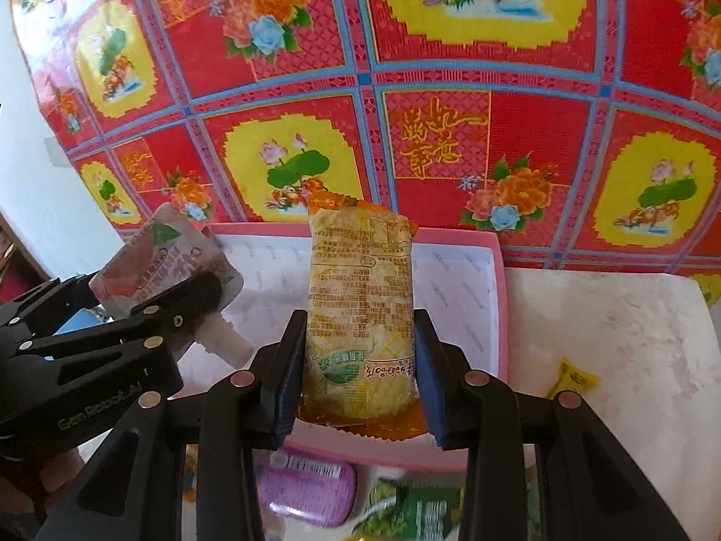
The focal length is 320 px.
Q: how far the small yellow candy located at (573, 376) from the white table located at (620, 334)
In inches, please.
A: It's about 2.6 inches.
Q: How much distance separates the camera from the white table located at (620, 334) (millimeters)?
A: Close to 172 millimeters.
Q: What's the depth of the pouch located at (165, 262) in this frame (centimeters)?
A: Roughly 15.0 centimeters.
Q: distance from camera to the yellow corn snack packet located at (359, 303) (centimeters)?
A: Maybe 10.8 centimeters.
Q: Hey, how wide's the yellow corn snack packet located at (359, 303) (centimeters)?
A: About 3.6 centimeters across.
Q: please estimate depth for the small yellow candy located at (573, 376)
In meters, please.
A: Around 0.153 meters.
